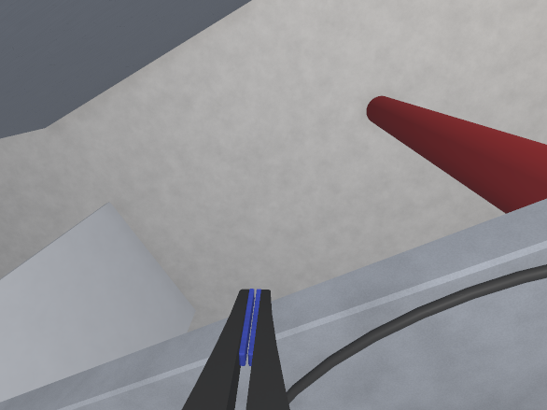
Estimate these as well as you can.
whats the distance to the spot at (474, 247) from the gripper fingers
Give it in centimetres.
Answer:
~11 centimetres.
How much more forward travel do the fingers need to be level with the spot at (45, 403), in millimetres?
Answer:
~19 millimetres.
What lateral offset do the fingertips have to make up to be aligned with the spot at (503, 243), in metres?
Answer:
Right 0.12 metres.
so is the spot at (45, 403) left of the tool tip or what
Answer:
Yes.
